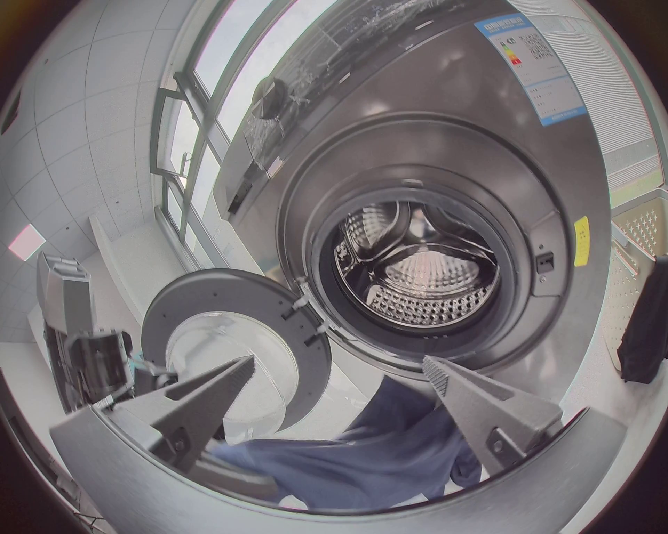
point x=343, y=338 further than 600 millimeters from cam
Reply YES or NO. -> NO
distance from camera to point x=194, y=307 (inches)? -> I'd estimate 11.4 inches.
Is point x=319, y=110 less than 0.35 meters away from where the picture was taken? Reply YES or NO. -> YES
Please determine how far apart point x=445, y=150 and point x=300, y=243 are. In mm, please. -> Roughly 248 millimeters in a straight line.
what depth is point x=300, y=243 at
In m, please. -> The camera is 0.308 meters from point x=300, y=243.
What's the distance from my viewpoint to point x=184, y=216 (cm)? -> I'd estimate 227.6 centimeters.
